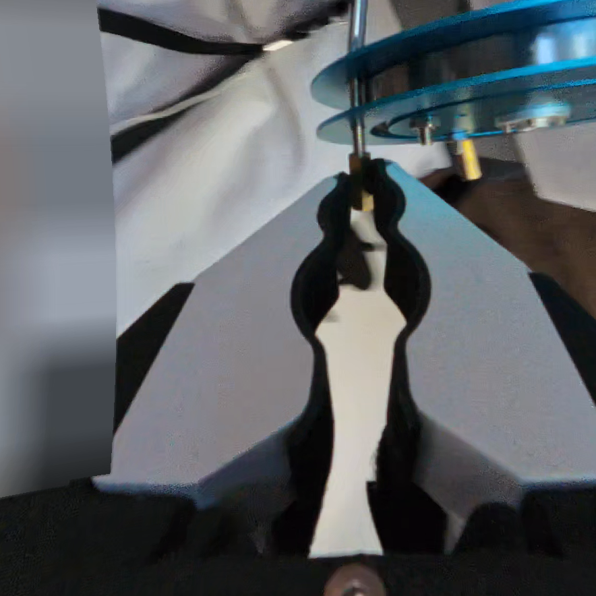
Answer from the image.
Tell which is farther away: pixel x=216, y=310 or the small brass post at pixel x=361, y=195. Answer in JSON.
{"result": "small brass post at pixel x=361, y=195"}
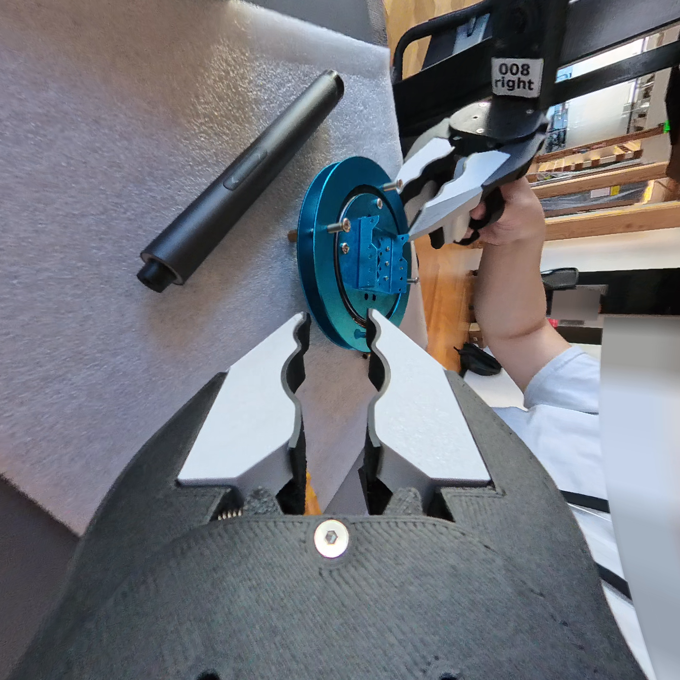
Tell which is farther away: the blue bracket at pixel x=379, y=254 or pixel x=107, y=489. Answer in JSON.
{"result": "blue bracket at pixel x=379, y=254"}
